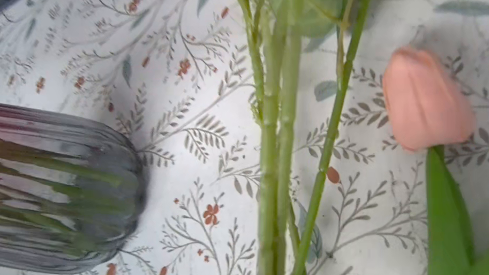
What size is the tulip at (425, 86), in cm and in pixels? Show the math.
Real size ≈ 4.0 cm
Endpoints: (419, 50), (436, 145)
Size in the image = √((436 − 419)² + (145 − 50)²) = 97 px
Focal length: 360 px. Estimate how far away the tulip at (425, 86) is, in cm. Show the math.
Distance = focal length × real size / size in the image = 360 × 4.0 / 97 = 14.8 cm
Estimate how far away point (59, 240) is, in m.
0.222
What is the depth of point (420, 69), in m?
0.157
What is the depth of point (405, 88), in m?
0.159
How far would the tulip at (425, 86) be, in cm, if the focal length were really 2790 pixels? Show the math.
Distance = focal length × real size / size in the image = 2790 × 4.0 / 97 = 115.1 cm
